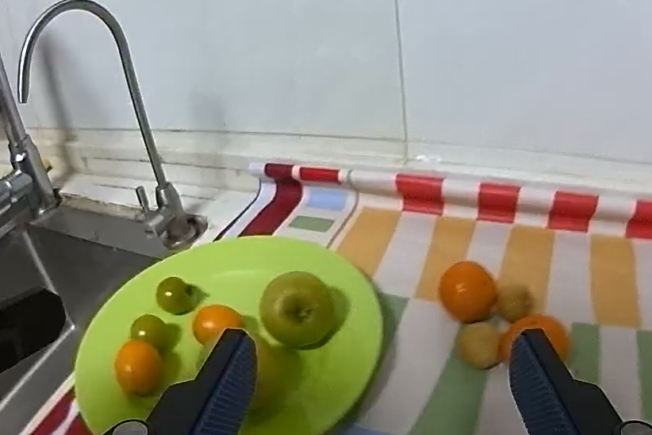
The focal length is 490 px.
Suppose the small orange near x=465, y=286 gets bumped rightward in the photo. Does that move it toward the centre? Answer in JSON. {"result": "no"}
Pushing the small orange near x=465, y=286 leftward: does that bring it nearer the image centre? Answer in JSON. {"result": "yes"}
